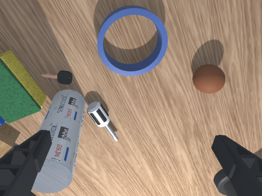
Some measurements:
the sponge near [7, 86] forward distance from tips along the gripper's axis	5.1 inches
gripper lateral delta to the can	left 2.7 inches
the can height off gripper centerline, wrist view	down 2.9 inches
finger-to-ball gap	7.3 inches
the key horizontal side vs hand	left
the roll of tape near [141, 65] separation from fingertips	6.5 inches
